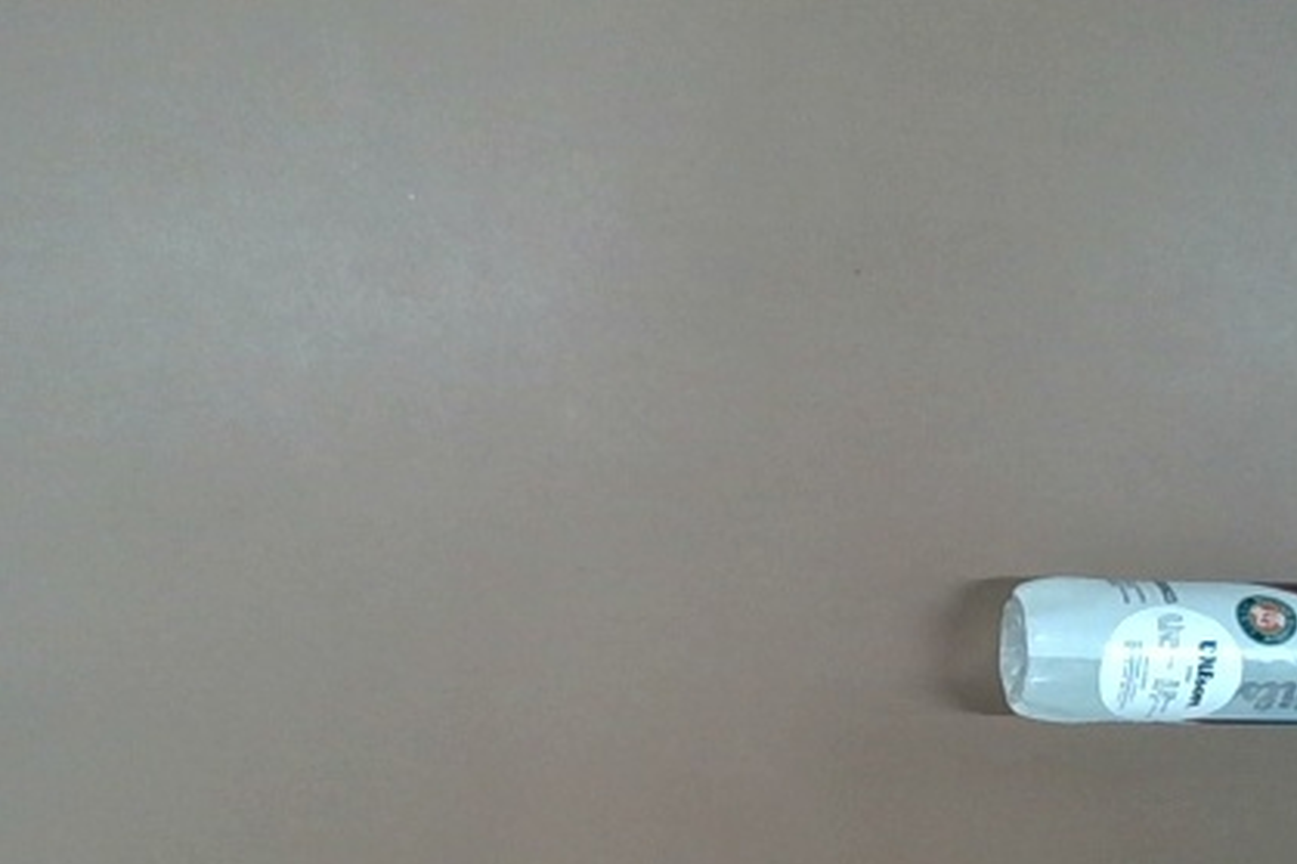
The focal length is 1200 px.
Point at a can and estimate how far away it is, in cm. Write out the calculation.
Location: (1094, 651)
Endpoints: (1229, 723), (1231, 584)
Size in the image = sqrt((1231 - 1229)^2 + (723 - 584)^2) = 139 px
Physical size: about 7.0 cm
Distance = focal length * physical size / size in the image = 1200 * 7.0 / 139 = 60.4 cm
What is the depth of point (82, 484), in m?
0.657
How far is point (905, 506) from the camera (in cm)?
65.0
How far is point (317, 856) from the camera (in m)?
0.692
